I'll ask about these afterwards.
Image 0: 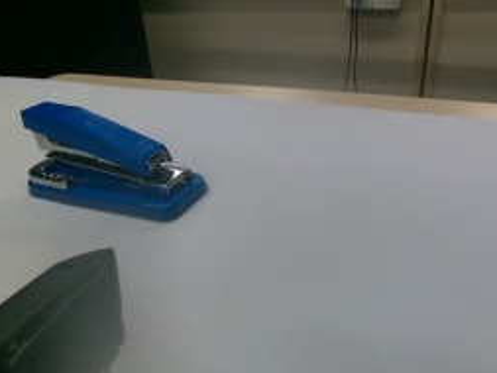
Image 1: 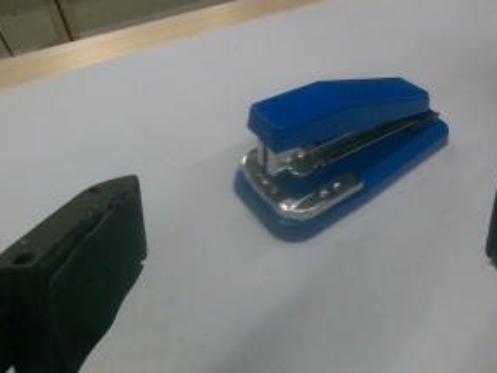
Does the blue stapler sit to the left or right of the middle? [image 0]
Left.
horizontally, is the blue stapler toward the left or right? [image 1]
Right.
